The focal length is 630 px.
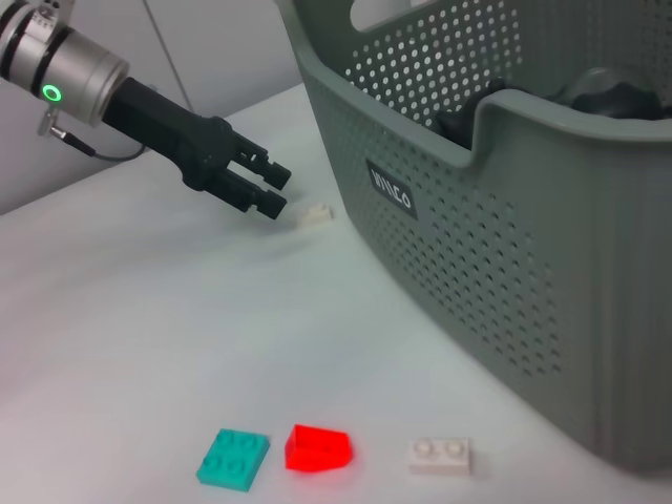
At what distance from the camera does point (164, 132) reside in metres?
0.473

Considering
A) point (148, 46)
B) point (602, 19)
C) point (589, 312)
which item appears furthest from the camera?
point (148, 46)

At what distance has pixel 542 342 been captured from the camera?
11.56 inches

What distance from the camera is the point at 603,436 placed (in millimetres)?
290

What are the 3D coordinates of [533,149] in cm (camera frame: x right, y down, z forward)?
(6.6, -3.6, 22.1)

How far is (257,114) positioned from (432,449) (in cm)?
51.4

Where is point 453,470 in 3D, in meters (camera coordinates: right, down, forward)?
(0.057, 0.111, 0.329)

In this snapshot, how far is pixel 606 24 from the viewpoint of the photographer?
49.7 cm

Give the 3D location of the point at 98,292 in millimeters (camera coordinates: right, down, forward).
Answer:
(-210, 33, 550)

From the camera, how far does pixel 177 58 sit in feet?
2.461

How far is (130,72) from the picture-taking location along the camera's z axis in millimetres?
735

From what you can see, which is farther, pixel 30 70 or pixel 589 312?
pixel 30 70

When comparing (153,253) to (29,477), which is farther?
(153,253)

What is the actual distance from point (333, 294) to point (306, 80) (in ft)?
0.499

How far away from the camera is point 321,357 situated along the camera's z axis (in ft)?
1.377

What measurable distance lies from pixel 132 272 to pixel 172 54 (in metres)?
0.311

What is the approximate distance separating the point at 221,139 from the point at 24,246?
0.290 meters

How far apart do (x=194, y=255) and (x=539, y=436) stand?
0.332m

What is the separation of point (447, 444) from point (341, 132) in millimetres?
197

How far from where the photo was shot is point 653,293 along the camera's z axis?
0.725 feet

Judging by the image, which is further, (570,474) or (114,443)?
(114,443)

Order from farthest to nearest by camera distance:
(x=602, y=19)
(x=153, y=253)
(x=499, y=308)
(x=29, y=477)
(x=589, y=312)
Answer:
1. (x=153, y=253)
2. (x=602, y=19)
3. (x=29, y=477)
4. (x=499, y=308)
5. (x=589, y=312)

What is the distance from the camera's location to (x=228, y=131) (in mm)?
501
